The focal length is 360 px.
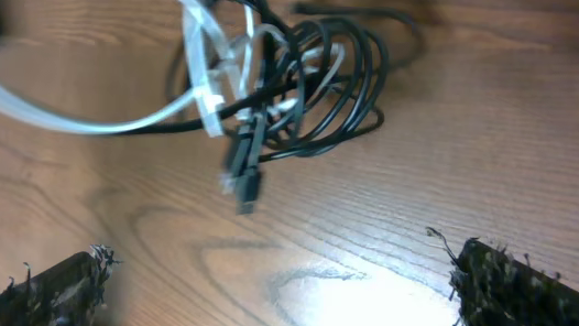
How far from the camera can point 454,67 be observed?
0.256 metres

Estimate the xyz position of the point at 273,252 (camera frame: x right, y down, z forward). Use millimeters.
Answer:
(-15, 81, 325)

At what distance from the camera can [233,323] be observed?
0.344 meters

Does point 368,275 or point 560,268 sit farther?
point 368,275

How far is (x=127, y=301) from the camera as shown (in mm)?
425

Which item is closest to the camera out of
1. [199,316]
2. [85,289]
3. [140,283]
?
[85,289]

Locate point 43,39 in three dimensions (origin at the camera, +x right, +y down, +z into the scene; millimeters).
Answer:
(-405, -203, 552)

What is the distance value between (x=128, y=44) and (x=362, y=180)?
347mm

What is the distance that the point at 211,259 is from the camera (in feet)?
1.182

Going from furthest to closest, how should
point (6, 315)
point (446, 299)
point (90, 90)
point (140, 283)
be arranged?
point (90, 90), point (140, 283), point (446, 299), point (6, 315)

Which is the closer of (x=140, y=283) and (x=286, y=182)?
(x=286, y=182)

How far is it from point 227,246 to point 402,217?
17.0cm

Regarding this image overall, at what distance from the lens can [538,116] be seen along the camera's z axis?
0.760ft

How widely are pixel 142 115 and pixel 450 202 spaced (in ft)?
1.130

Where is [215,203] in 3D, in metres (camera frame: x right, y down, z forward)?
(-0.076, 0.041, 0.360)

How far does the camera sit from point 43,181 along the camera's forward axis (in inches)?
21.05

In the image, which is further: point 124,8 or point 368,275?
point 124,8

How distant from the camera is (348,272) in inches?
11.42

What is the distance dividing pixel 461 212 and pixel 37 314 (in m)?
0.248

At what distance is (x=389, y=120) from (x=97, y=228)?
0.395 metres

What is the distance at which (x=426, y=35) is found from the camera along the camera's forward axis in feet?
0.869

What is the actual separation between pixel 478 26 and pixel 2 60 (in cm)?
77.7

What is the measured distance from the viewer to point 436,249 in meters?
0.259
